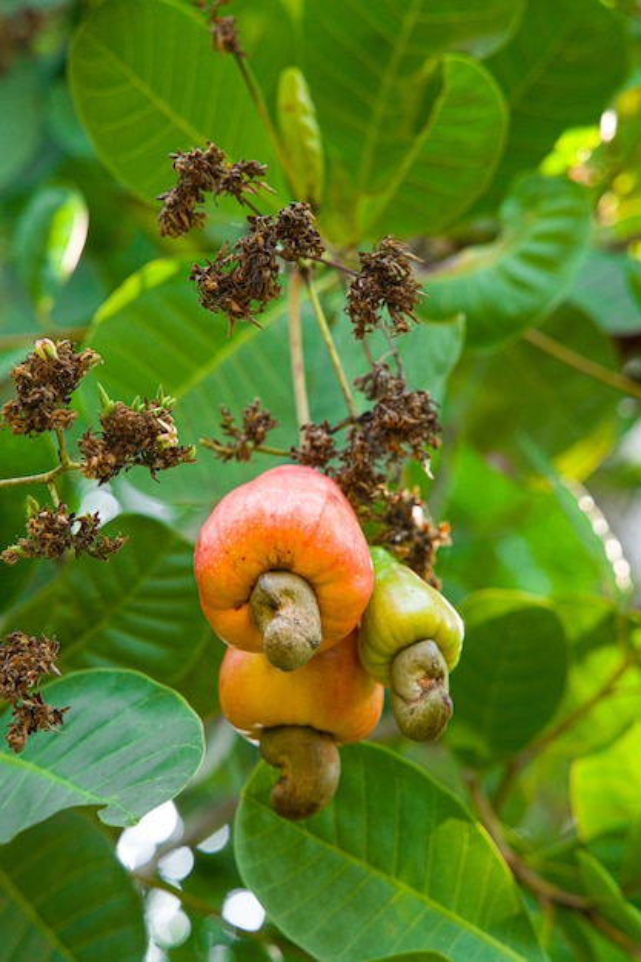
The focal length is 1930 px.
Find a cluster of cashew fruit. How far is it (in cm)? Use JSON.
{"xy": [317, 630], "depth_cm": 54.8}
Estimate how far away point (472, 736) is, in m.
0.836
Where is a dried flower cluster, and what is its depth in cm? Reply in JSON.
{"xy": [368, 309], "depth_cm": 56.3}
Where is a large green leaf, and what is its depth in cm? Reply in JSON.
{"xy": [235, 369], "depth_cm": 75.1}
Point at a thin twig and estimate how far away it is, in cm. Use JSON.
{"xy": [297, 351], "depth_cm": 64.9}
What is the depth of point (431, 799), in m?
0.686
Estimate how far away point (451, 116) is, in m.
0.764
